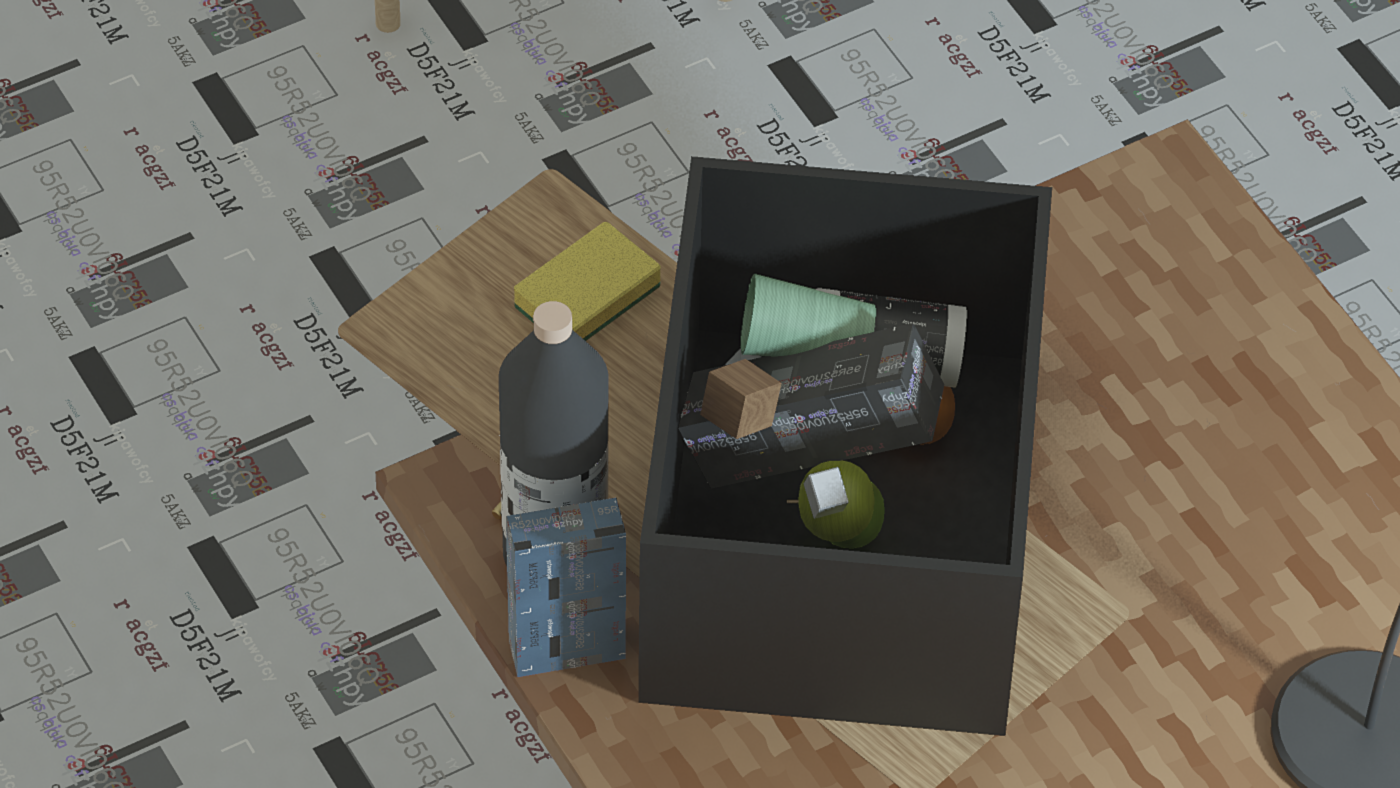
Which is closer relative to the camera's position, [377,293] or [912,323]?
[912,323]

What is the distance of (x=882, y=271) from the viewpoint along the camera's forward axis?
4333 millimetres

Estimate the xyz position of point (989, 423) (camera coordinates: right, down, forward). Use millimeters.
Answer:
(246, 25, 4363)

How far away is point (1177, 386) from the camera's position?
4.395 m

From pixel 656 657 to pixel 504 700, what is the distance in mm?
1059

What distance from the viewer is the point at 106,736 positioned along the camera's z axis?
5.139 meters

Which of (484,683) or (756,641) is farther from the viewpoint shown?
(484,683)

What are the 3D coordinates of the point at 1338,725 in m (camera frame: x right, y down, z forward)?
(0.517, 0.269, 4.160)

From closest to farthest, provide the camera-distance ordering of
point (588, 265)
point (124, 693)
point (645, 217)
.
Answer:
point (588, 265), point (124, 693), point (645, 217)

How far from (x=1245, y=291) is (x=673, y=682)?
66.5cm

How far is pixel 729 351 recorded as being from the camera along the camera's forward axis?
440.7cm

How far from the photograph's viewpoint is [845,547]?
167.70 inches

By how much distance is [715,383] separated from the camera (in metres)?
4.151

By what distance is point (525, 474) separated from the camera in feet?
13.558

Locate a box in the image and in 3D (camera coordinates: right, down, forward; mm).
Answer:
(566, 586), at (-107, 154, 4113)

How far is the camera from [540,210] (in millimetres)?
4504

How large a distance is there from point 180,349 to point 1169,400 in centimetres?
142.4

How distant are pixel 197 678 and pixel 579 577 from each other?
116.1cm
